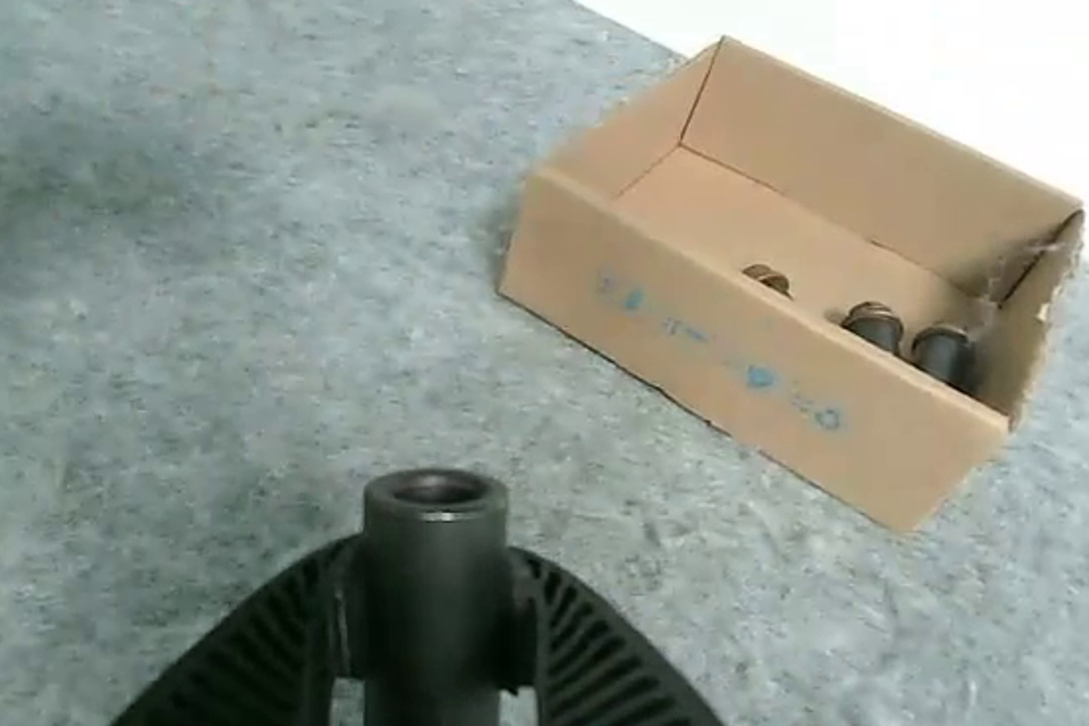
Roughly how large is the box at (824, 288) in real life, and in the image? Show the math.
Real size ≈ 15.2 cm
Edges: (548, 159), (1032, 386)
Size in pixels = √((1032 − 548)² + (386 − 159)²) = 535 px
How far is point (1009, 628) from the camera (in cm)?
24.8
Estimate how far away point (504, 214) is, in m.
0.338
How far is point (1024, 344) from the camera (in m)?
0.271
